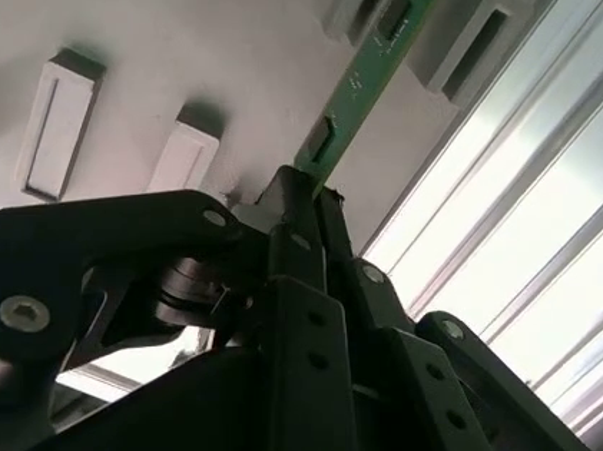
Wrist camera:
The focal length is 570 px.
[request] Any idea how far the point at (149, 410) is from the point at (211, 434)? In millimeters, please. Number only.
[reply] 9
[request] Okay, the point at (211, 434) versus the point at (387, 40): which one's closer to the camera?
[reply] point at (211, 434)
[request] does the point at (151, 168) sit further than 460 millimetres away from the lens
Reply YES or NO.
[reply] NO
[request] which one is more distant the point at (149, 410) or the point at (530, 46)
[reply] point at (530, 46)
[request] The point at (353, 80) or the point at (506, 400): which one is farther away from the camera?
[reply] point at (353, 80)
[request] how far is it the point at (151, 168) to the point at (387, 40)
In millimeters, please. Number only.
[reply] 103
